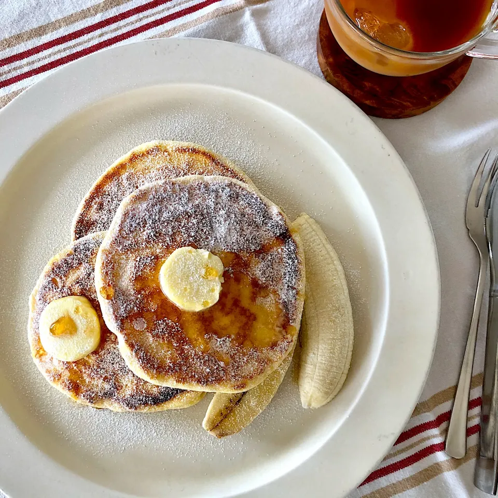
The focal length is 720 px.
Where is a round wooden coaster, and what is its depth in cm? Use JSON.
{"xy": [383, 85], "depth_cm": 43.4}
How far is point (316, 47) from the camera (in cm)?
45.3
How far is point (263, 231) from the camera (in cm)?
40.5
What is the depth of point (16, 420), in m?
0.431
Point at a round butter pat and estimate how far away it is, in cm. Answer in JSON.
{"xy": [69, 328], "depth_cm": 39.6}
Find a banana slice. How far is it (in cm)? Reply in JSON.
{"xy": [323, 319], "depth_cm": 41.8}
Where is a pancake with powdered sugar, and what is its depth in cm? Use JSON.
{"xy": [243, 294], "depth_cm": 40.0}
